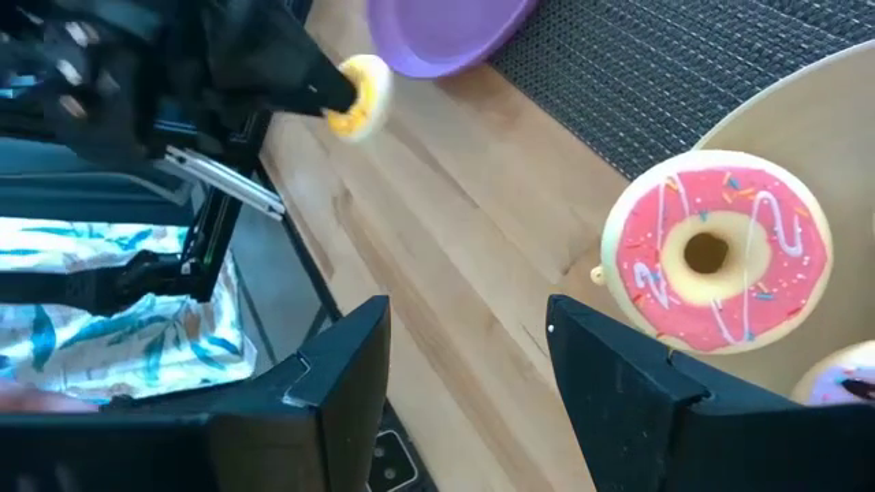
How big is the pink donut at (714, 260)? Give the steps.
Actual span ≈ 7.9 cm
Edges: (716, 151), (716, 351)
Span in pixels = 351 − 151 = 200 px
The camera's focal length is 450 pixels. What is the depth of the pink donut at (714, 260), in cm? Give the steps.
Distance from the camera = focal length × actual span ÷ span in pixels = 450 × 7.9 ÷ 200 = 17.8 cm
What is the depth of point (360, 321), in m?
0.09
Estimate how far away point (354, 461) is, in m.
0.07
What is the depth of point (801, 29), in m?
0.19
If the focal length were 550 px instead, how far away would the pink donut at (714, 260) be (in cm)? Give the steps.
Distance from the camera = focal length × actual span ÷ span in pixels = 550 × 7.9 ÷ 200 = 21.7 cm
